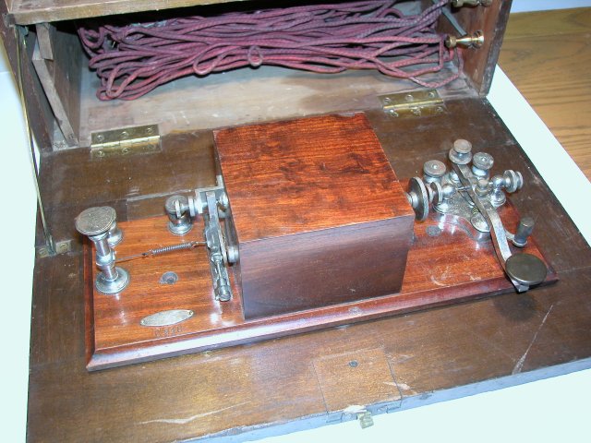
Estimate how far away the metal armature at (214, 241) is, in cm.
46.5
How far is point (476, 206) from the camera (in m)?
0.465
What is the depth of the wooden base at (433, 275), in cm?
51.5
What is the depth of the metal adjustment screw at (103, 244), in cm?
46.1
